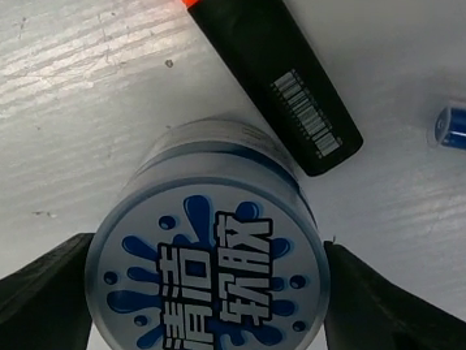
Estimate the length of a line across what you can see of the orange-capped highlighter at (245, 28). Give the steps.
Physical size ≈ 2.6 cm
Edges: (215, 48), (283, 4)
Size in pixels = √((283 - 215)² + (48 - 4)²) = 81 px
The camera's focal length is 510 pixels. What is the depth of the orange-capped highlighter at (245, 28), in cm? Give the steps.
Depth = focal length · physical size / size in pixels = 510 · 2.6 / 81 = 16.4 cm
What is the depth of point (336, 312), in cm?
12.4
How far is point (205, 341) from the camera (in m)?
0.135
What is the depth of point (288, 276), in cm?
12.9
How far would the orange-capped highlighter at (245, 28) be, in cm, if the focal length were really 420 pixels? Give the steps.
Depth = focal length · physical size / size in pixels = 420 · 2.6 / 81 = 13.5 cm
